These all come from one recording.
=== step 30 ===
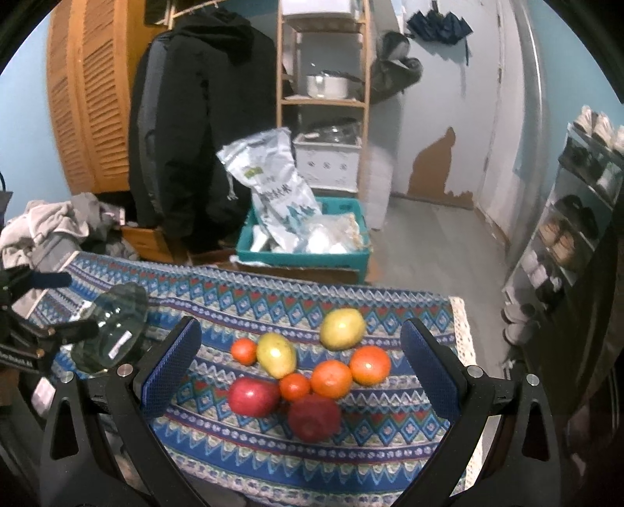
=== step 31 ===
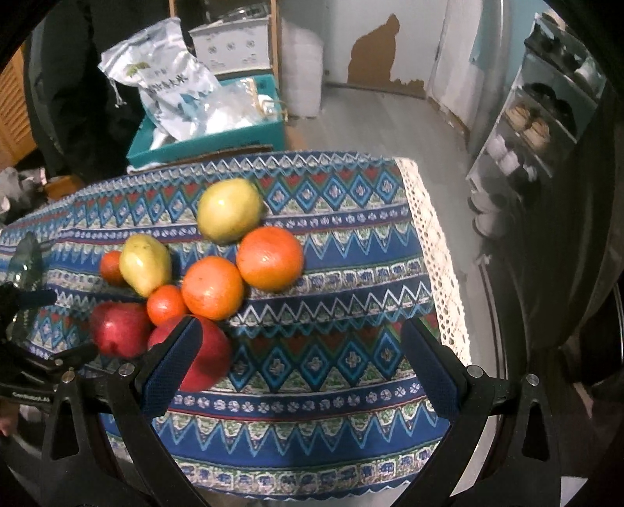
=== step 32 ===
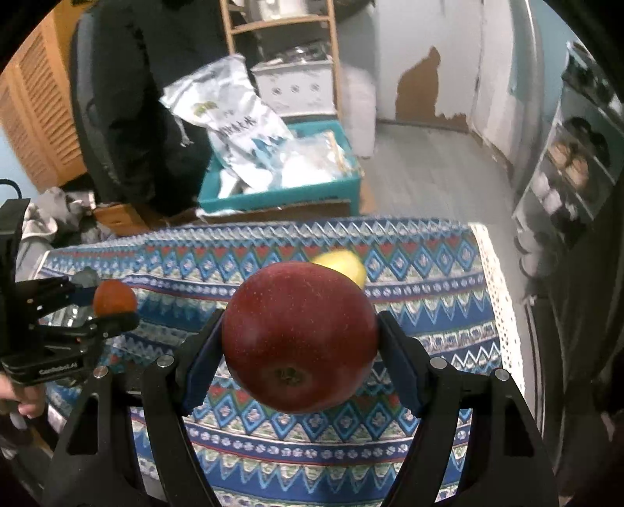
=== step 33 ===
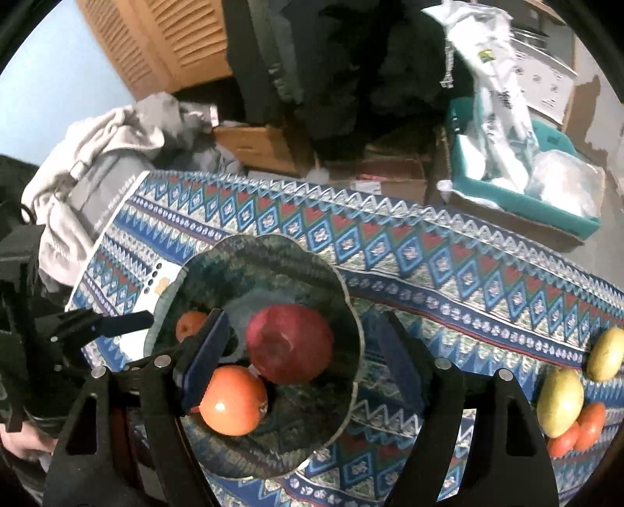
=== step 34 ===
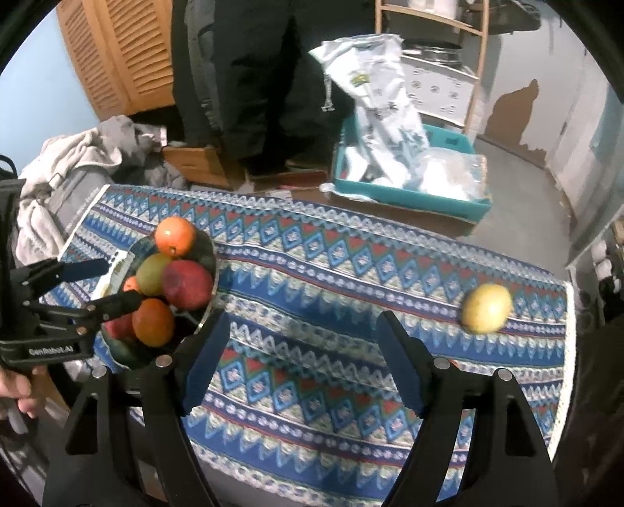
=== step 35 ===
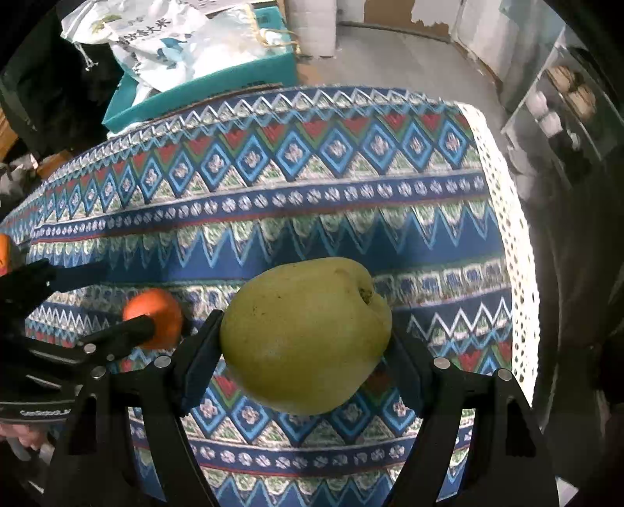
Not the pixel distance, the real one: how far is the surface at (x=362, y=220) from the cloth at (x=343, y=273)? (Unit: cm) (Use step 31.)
7
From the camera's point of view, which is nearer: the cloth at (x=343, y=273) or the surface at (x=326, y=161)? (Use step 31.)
cloth at (x=343, y=273)
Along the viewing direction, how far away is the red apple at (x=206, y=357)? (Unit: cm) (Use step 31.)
17
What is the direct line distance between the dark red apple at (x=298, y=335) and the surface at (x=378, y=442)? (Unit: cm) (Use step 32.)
23
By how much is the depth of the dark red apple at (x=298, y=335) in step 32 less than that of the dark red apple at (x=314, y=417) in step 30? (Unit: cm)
18
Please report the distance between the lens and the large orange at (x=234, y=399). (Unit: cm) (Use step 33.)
16
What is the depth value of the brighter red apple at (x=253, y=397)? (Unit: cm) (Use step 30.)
28
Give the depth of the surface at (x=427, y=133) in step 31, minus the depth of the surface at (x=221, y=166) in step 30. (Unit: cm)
36
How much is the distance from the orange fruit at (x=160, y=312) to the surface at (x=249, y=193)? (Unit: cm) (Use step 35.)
12
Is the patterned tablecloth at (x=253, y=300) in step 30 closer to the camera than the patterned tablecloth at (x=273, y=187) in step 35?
no
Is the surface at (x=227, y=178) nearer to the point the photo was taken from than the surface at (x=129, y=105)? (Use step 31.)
yes
